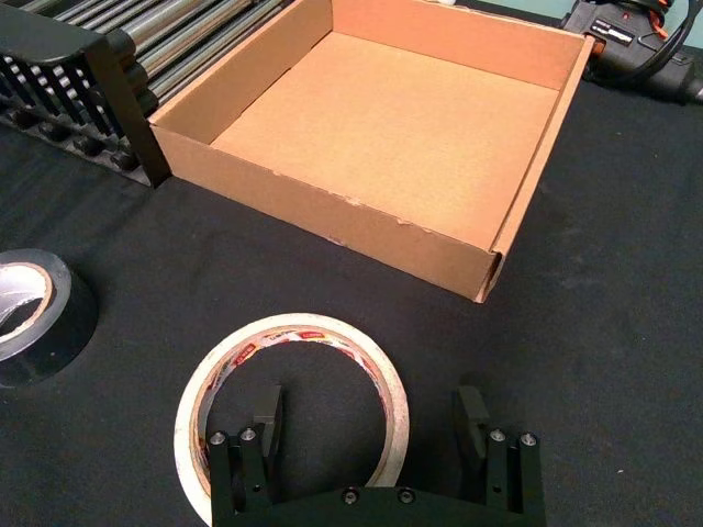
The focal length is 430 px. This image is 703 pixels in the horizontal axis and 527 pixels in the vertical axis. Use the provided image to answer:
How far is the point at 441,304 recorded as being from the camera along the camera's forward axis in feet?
0.69

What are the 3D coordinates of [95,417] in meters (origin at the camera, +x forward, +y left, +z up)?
(0.181, 0.110, -0.063)

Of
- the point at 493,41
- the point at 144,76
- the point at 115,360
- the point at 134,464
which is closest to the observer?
the point at 134,464

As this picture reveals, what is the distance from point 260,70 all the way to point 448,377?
0.786 ft

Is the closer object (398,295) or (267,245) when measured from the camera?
(398,295)

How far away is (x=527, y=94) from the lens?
0.989 feet

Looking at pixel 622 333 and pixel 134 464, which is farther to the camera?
pixel 622 333

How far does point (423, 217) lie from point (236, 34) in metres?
0.17

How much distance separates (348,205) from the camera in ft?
0.66

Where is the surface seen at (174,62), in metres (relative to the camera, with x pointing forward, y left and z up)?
(0.248, 0.104, 0.120)

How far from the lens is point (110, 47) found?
0.20 m

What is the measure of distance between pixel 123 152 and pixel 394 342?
0.19 m

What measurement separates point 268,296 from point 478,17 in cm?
24.2

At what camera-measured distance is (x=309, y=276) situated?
22.0cm

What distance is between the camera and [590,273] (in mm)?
217

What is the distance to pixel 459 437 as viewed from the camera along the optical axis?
0.543 ft

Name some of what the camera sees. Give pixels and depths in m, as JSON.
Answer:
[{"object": "white tape", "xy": [290, 411], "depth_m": 0.181}]

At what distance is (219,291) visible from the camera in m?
0.22
